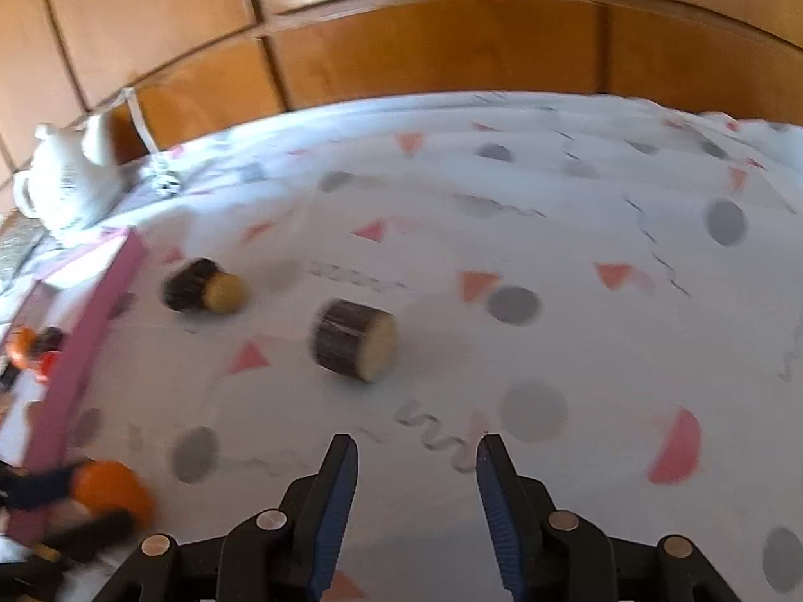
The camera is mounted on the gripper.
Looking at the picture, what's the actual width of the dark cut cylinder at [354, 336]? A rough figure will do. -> 0.04 m
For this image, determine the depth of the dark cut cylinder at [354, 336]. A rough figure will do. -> 0.17 m
